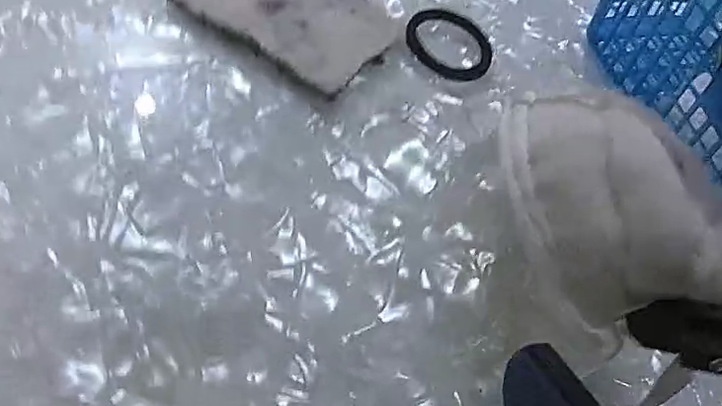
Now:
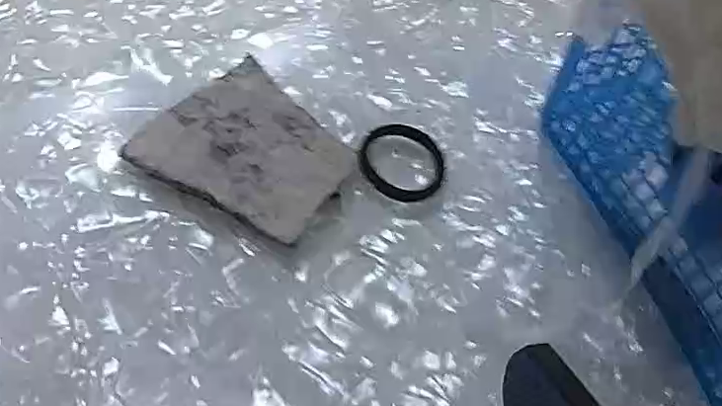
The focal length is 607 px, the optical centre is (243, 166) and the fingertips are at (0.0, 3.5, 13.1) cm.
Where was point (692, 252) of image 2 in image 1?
out of view
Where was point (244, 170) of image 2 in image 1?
[290, 24]
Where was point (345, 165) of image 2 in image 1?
[391, 33]
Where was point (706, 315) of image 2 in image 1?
out of view
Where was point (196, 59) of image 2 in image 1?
out of view
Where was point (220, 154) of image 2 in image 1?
[268, 8]
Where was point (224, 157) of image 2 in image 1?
[272, 11]
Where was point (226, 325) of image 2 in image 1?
[256, 164]
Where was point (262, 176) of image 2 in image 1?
[308, 31]
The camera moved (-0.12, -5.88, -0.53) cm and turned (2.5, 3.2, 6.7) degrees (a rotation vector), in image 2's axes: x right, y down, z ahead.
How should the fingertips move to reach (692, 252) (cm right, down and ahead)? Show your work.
In image 1: out of view, so can't triangulate
Depth ≈ 23.2 cm
Right of the camera ≈ 21.7 cm
Down from the camera ≈ 4.2 cm
Offset = (right, down, depth) − fingertips = (21.7, 4.2, 23.2) − (0.0, 3.5, 13.1) = (21.7, 0.7, 10.1) cm
Would closing now pinch that exact spot? no
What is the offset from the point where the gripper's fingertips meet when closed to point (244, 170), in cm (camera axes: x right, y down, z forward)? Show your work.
In image 1: (290, 24)
Lens distortion: small
Without the rotation = (290, 24) rotated by (-2.5, -3.2, -6.7) degrees = (241, 49)
Shift in y = 49 − 170 = -121 px
Pixels from centre = 49 − 166 = -117 px
Depth = (focal length × move down − pixels from centre × move ahead) ÷ shift = (607 × (-5.88) − (-117) × (-0.53)) ÷ (-121) = (-3569.16 − 62.01) ÷ (-121) = -3631.17 ÷ (-121) = 30.0 cm
Right of the camera = (x − centre x) × depth ÷ focal length = (244 − 243) × 30.0 ÷ 607 = 0.0 cm
Down from the camera = (y − centre y) × depth ÷ focal length = (170 − 166) × 30.0 ÷ 607 = 0.2 cm
Offset = (right, down, depth) − fingertips = (0.0, 0.2, 30.0) − (0.0, 3.5, 13.1) = (0.0, -3.3, 16.9) cm
Would closing now pinch that exact spot? no
